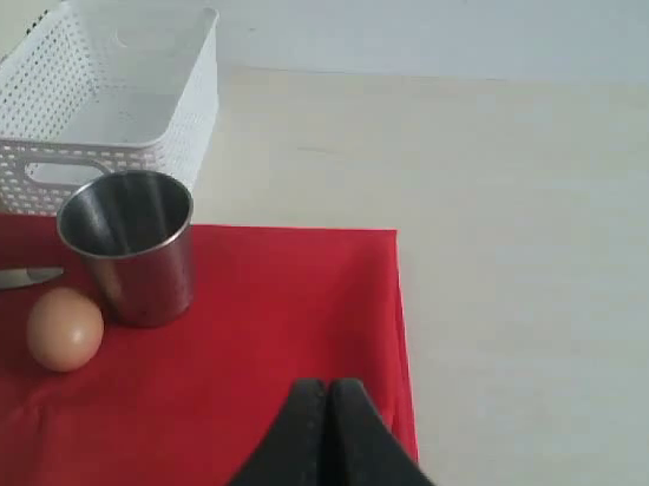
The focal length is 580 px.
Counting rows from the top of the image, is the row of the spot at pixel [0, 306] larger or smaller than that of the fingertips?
Smaller.
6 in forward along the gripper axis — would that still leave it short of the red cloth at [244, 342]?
Yes.
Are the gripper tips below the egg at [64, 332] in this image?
Yes.
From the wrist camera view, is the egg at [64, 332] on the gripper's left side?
Yes.
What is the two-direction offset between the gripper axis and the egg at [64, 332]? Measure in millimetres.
147 to the left; 85 down
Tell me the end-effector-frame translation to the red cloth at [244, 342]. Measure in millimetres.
47 to the left; 108 down; 231 forward
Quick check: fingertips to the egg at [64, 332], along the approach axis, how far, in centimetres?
20.3
